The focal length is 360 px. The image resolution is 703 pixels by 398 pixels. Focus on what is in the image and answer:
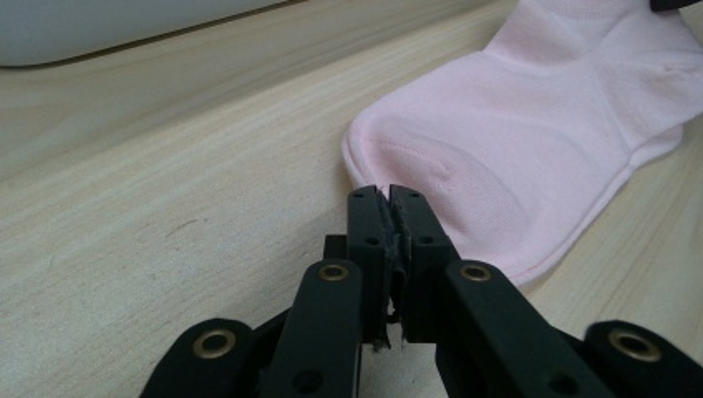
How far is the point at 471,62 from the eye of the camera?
164 millimetres

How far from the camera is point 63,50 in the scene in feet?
0.40

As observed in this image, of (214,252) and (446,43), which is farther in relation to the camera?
(446,43)

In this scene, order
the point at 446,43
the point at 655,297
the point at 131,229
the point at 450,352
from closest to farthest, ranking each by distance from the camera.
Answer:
the point at 450,352, the point at 131,229, the point at 655,297, the point at 446,43

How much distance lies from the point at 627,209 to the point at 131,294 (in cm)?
17.9

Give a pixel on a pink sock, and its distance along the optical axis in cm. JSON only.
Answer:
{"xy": [539, 125], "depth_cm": 15.1}

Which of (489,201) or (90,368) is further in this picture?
(489,201)

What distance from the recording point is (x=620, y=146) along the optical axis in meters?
0.16

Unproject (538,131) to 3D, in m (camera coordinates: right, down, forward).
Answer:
(0.077, -0.028, 0.148)

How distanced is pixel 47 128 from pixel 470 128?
0.14 m

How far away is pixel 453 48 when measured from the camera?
17.9 cm

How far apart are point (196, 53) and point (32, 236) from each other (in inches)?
3.35

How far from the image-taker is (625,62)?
175 mm

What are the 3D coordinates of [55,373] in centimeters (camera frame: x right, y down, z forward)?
(-6.8, 4.0, 8.2)

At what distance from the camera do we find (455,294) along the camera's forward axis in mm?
62

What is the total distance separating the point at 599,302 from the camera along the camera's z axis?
12.0cm

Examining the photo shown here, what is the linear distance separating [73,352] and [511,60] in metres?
0.20

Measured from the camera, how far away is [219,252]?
104 millimetres
